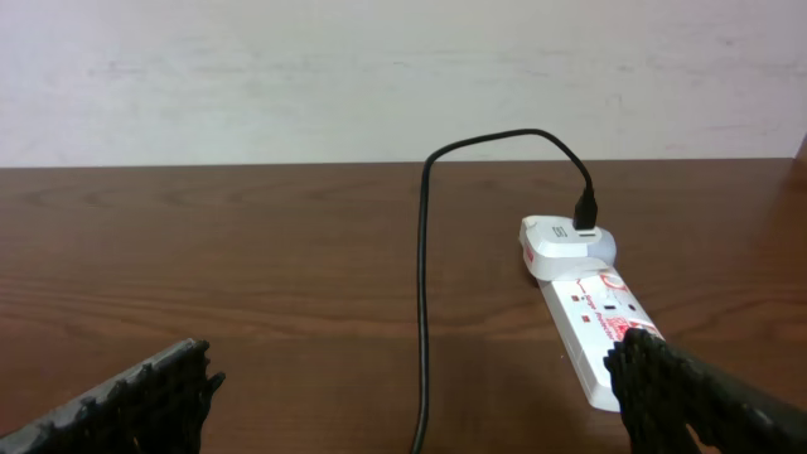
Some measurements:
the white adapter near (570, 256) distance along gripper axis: 21.5 cm
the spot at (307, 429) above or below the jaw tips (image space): below
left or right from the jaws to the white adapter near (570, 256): right
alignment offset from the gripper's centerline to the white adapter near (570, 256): 13.5 cm to the right, 8.7 cm down
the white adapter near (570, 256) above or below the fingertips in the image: above
